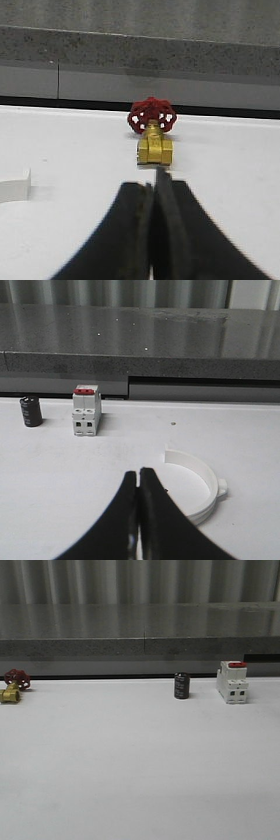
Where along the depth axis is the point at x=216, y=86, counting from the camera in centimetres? 58.7 cm
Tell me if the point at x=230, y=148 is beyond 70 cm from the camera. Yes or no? no
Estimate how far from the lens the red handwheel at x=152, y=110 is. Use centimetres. 52.4 cm
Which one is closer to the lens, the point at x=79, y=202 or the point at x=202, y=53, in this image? the point at x=79, y=202
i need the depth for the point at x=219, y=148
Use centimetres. 53.4 cm
